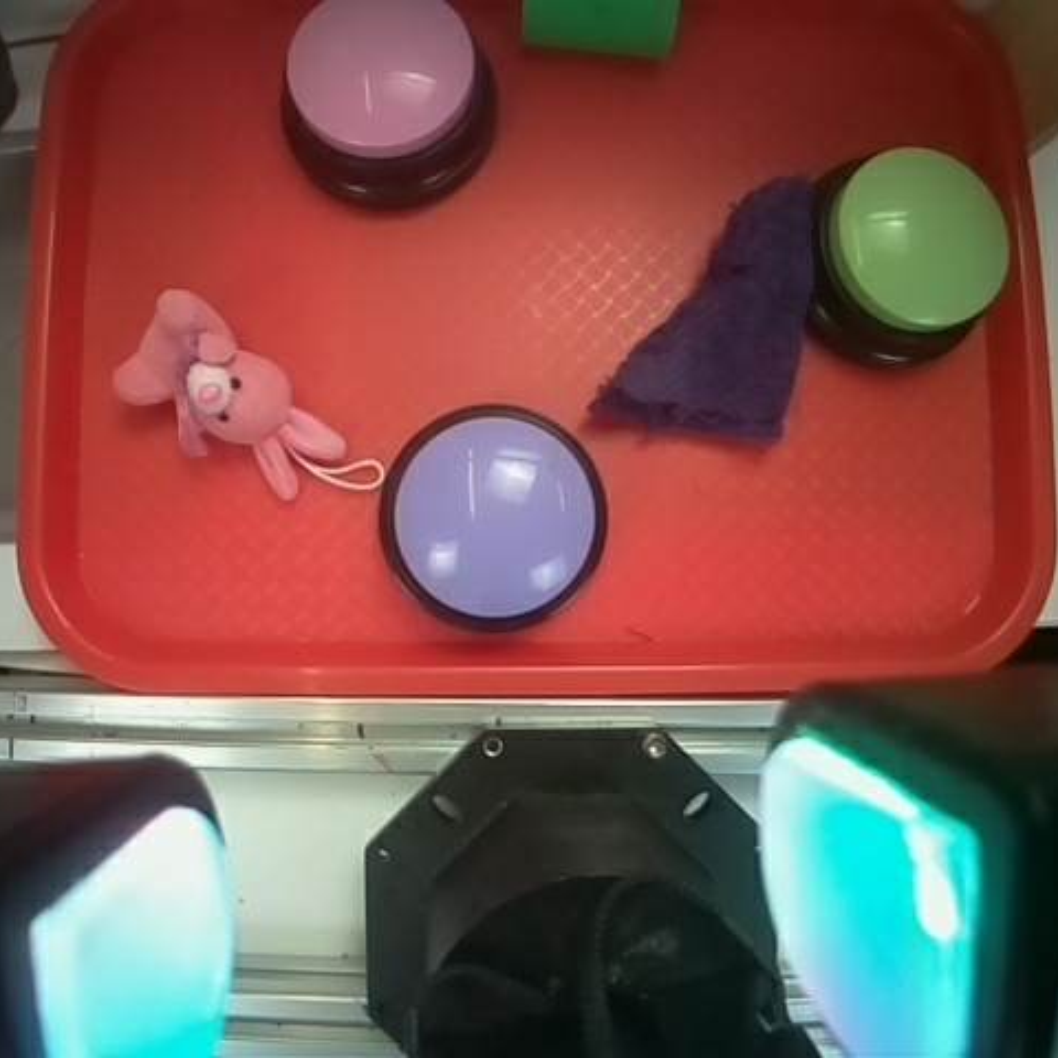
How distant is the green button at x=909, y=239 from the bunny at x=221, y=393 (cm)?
26.1

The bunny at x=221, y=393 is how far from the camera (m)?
0.252

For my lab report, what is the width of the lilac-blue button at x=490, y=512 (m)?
0.080

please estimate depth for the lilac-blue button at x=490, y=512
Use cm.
25.5

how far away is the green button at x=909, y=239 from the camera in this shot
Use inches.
10.5

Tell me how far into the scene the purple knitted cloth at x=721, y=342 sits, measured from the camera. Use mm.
274

